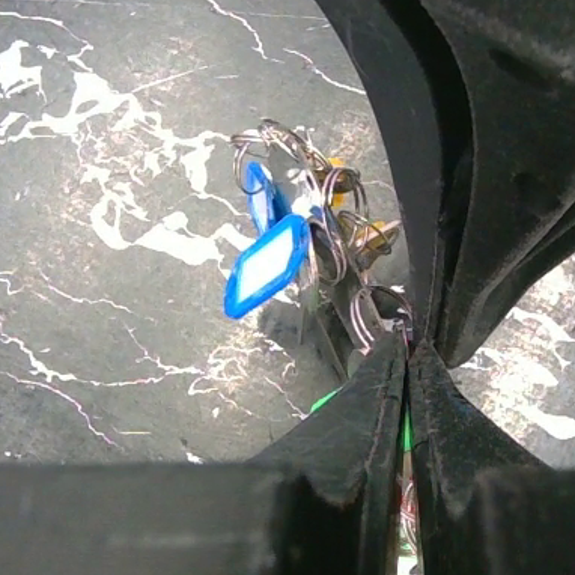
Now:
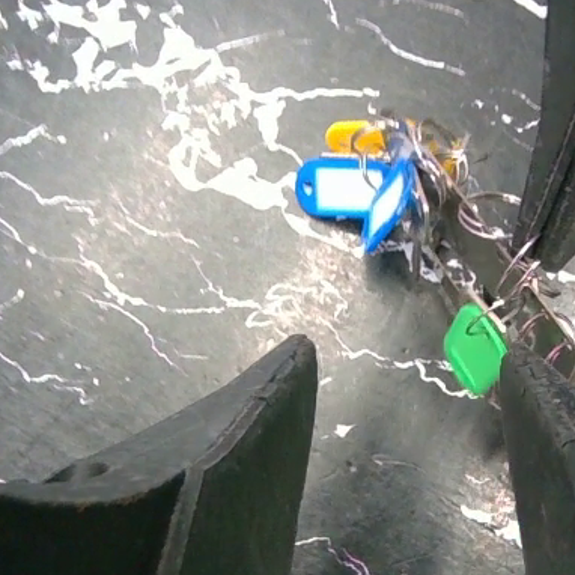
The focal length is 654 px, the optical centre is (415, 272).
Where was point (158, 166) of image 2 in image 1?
[79, 226]
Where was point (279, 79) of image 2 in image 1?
[205, 120]
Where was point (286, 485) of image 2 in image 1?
on the gripper
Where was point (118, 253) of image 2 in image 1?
[41, 326]
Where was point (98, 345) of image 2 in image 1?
[28, 429]
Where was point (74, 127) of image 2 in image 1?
out of view
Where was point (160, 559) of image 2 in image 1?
on the gripper
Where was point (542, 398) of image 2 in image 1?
on the gripper
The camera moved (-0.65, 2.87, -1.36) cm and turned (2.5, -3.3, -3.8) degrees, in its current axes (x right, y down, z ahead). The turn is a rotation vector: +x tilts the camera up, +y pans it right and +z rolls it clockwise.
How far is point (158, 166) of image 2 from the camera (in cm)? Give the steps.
Match in image 1: (79, 226)
Lens distortion: small
With the camera's turn undone = (79, 226) rotated by (-2.5, 3.3, 3.8) degrees = (129, 235)
Parallax in y = 235 − 166 = 69 px
Pixels from centre = 235 − 272 = -37 px
Depth = (focal length × move down − pixels from centre × move ahead) ÷ parallax = (654 × 2.87 − (-37) × (-1.36)) ÷ 69 = (1876.98 − 50.32) ÷ 69 = 1826.66 ÷ 69 = 26.5 cm
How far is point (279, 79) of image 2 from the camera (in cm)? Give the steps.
Match in image 1: (205, 120)
Lens distortion: small
With the camera's turn undone = (205, 120) rotated by (-2.5, 3.3, 3.8) degrees = (257, 140)
Parallax in y = 140 − 79 = 61 px
Pixels from centre = 140 − 272 = -132 px
Depth = (focal length × move down − pixels from centre × move ahead) ÷ parallax = (654 × 2.87 − (-132) × (-1.36)) ÷ 61 = (1876.98 − 179.52) ÷ 61 = 1697.46 ÷ 61 = 27.8 cm
